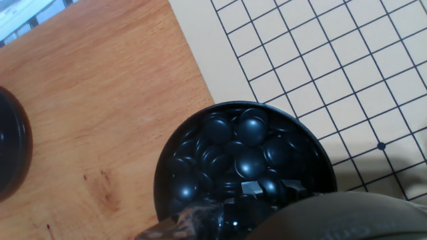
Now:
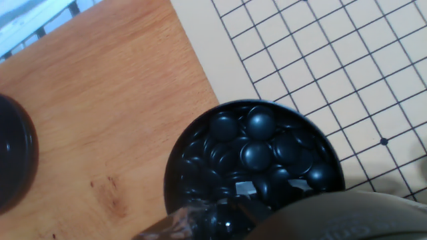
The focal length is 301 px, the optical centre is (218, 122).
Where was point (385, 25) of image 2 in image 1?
[389, 24]
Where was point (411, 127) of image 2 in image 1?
[410, 132]
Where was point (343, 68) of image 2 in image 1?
[342, 68]
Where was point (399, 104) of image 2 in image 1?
[399, 108]
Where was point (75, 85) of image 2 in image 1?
[68, 77]
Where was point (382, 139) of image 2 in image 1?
[379, 143]
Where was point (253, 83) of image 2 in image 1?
[249, 81]
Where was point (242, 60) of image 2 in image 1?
[238, 57]
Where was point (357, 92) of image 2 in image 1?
[355, 94]
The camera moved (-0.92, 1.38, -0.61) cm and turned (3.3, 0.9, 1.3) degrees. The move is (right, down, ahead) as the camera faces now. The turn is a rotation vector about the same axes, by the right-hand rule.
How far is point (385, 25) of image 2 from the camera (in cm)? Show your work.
Match in image 1: (389, 24)
Lens distortion: small
With the camera's turn undone = (389, 24) rotated by (-3.3, -0.9, -1.3) degrees = (378, 40)
Shift in y = 40 - 25 = 15 px
Pixels from centre = 40 - 122 = -82 px
Depth = (focal length * move down - pixels from centre * move ahead) / shift = (301 * 1.38 - (-82) * (-0.61)) / 15 = (415.38 - 50.02) / 15 = 365.36 / 15 = 24.4 cm
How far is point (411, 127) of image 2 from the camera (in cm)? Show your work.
Match in image 1: (410, 132)
Lens distortion: small
With the camera's turn undone = (410, 132) rotated by (-3.3, -0.9, -1.3) degrees = (404, 145)
Shift in y = 145 - 127 = 18 px
Pixels from centre = 145 - 122 = 23 px
Depth = (focal length * move down - pixels from centre * move ahead) / shift = (301 * 1.38 - 23 * (-0.61)) / 18 = (415.38 - (-14.03)) / 18 = 429.41 / 18 = 23.9 cm
